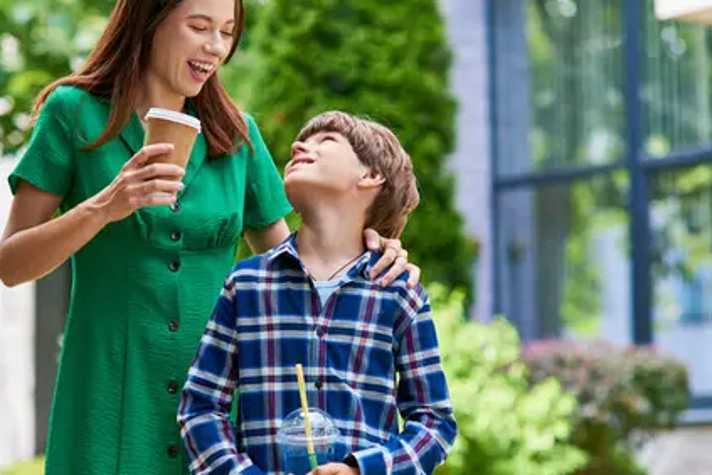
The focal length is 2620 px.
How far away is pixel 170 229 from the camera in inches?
185

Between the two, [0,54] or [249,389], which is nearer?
[249,389]

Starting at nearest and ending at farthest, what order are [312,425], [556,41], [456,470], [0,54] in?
[312,425] → [456,470] → [0,54] → [556,41]

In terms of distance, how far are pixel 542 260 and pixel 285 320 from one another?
13.9m

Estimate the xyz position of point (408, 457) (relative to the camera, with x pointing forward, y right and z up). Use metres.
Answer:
(4.26, 0.08, -0.36)

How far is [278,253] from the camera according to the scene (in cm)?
447

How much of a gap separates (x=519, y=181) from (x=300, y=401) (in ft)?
46.1

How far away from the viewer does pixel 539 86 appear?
60.4 ft

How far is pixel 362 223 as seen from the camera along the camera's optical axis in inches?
181

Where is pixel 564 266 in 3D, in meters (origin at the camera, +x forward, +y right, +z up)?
(18.05, 1.43, -0.20)

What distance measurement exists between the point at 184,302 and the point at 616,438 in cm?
1010

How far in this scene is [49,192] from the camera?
15.4 ft

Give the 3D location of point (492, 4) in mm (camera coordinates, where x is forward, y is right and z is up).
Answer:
(18758, 973, 1665)

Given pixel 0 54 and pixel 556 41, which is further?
pixel 556 41

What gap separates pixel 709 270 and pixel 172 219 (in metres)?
12.3

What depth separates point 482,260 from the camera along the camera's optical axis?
60.1 ft

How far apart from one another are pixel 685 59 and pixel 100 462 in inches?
501

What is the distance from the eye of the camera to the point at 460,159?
1835 centimetres

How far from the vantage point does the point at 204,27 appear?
15.3 feet

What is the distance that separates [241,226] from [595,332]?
12845 mm

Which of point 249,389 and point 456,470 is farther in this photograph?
point 456,470

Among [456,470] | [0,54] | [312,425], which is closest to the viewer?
[312,425]

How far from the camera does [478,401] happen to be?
11675 millimetres
